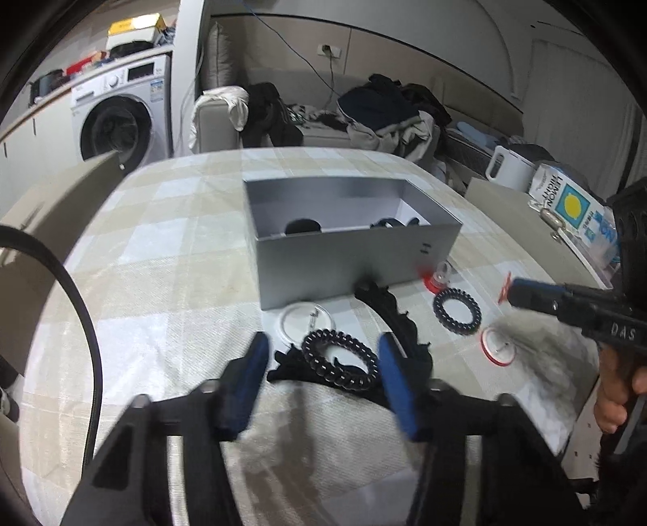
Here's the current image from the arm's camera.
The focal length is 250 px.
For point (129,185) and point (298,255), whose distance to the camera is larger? point (129,185)
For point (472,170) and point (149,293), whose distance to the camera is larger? point (472,170)
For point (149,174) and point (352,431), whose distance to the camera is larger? point (149,174)
